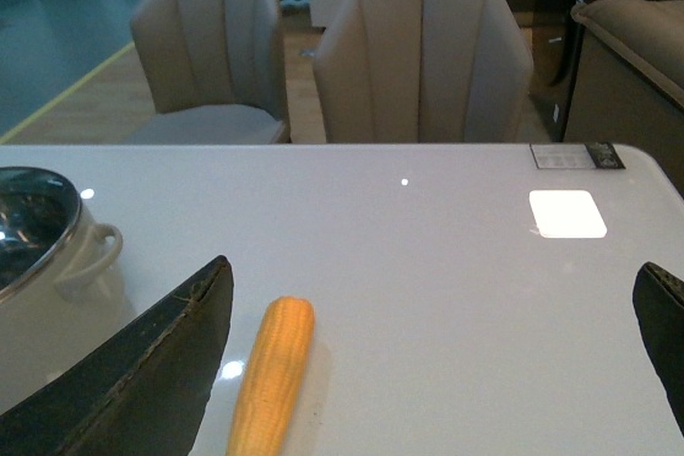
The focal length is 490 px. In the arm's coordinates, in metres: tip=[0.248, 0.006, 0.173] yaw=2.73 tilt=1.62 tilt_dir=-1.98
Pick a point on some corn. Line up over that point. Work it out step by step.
Corn: pixel (272, 370)
Going straight down, the gripper lands: below the picture
Gap right in the picture ≈ -0.118 m
Gap up in the picture ≈ 0.206 m
Picture right, in the arm's axes = (cos(yaw), sin(yaw)) = (cos(2.73), sin(2.73)) = (-0.916, 0.400)
Picture up, in the arm's axes = (-sin(yaw), cos(yaw)) = (-0.400, -0.916)
Move = gap right · picture right + gap up · picture up = -0.118 · (-0.916, 0.400) + 0.206 · (-0.400, -0.916) = (0.026, -0.236) m
New position = tip + move = (0.248, 0.006) + (0.026, -0.236) = (0.274, -0.230) m
Distance to move = √(0.026² + (-0.236)²) = 0.237 m
Lined up to begin with (within 0.02 m)? 0.237 ≥ 0.02, so no
